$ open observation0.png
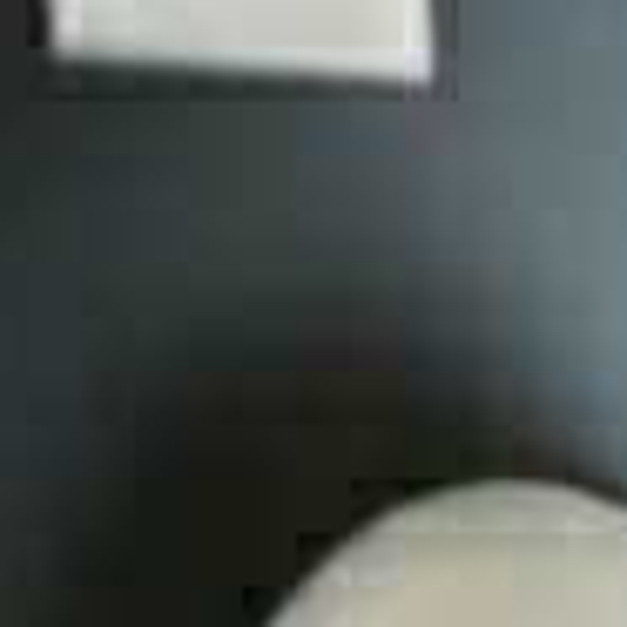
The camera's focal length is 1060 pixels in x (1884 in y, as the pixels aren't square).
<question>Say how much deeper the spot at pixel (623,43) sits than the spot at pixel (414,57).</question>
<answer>About 4.0cm.</answer>
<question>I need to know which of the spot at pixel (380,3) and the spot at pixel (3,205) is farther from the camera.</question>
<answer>The spot at pixel (3,205).</answer>
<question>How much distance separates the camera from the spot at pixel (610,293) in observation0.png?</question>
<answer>About 14.5cm.</answer>
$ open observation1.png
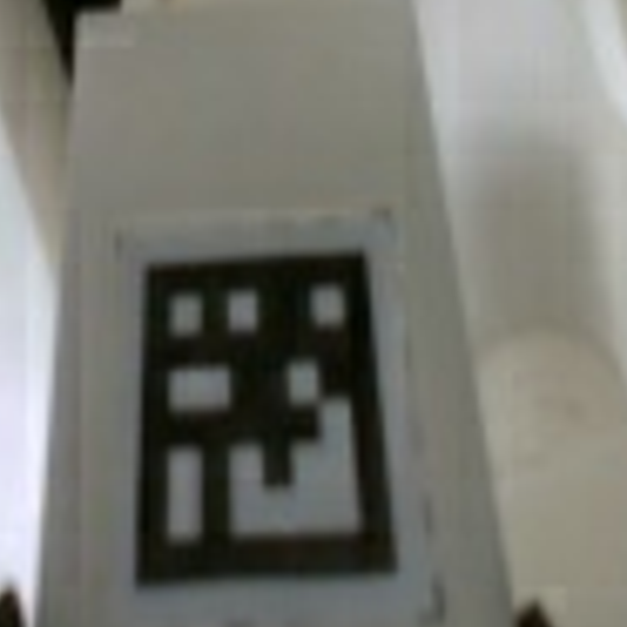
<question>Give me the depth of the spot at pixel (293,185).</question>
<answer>About 8.6cm.</answer>
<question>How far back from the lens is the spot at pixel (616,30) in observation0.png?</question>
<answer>About 13.9cm.</answer>
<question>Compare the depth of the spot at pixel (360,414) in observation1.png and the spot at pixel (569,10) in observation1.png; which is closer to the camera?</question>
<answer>The spot at pixel (360,414) in observation1.png.</answer>
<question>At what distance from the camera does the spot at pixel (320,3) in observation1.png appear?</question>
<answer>About 9.5cm.</answer>
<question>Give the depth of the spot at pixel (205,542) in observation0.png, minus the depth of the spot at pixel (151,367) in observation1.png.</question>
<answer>6.6cm.</answer>
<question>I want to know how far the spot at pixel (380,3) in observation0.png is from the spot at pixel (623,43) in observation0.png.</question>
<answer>About 5.3cm.</answer>
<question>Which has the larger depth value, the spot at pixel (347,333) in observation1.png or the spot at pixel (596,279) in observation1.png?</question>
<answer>The spot at pixel (596,279) in observation1.png.</answer>
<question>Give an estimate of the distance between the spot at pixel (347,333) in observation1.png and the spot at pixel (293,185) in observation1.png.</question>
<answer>About 1.0cm.</answer>
